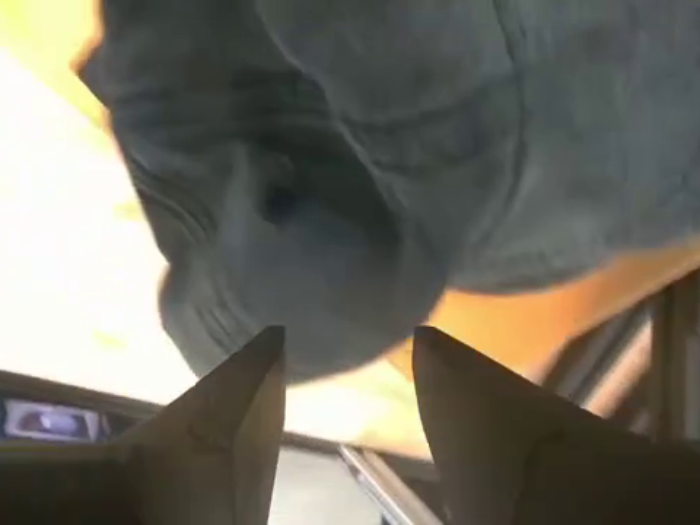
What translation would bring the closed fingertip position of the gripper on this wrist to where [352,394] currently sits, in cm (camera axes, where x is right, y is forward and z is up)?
(0.0, 22.1, -7.3)

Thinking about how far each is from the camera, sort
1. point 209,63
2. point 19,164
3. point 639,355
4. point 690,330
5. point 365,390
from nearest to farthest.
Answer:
point 209,63 < point 690,330 < point 19,164 < point 639,355 < point 365,390

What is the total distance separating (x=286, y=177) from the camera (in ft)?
0.442

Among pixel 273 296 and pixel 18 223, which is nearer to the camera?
pixel 273 296

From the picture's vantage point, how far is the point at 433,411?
9.3cm

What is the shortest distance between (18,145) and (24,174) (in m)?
0.017

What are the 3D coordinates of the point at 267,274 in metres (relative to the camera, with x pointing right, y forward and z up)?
(-0.025, 0.138, -0.004)

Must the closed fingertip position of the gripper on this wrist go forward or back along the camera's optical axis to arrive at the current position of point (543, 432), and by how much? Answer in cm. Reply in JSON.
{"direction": "back", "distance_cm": 4.6}

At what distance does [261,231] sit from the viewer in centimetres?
13.7

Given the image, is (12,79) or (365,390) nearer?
(12,79)

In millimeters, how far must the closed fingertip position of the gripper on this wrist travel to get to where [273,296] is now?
39

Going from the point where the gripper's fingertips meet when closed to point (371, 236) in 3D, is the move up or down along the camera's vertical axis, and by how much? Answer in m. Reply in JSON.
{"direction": "up", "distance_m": 0.026}

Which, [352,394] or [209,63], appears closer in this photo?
[209,63]

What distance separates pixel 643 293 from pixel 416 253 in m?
0.153

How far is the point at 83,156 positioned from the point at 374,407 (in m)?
0.245

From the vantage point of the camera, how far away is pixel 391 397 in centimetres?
33.1

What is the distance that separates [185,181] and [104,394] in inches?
10.39

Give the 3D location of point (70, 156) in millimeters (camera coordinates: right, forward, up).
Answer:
(-150, 240, 57)

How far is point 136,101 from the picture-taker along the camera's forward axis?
136mm

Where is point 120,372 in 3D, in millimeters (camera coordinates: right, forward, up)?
(-166, 326, -80)

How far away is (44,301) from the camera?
0.960ft

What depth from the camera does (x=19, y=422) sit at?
317 mm

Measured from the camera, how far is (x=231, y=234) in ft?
0.465

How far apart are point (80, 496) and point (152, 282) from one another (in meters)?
0.269

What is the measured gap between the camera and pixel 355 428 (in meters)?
0.348

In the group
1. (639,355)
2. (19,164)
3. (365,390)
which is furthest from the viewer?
(365,390)

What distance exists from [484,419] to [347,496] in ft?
1.091
